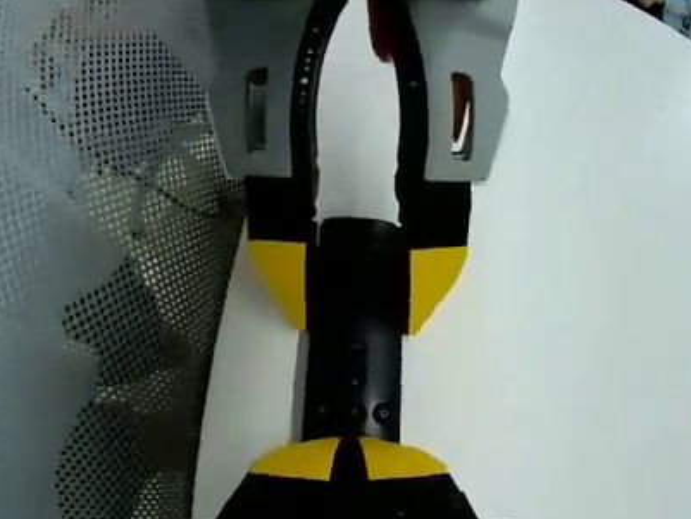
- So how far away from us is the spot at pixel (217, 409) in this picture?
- Approximately 14.1 centimetres
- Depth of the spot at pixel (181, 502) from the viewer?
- Approximately 13.0 centimetres
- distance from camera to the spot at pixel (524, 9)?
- Approximately 30.8 centimetres
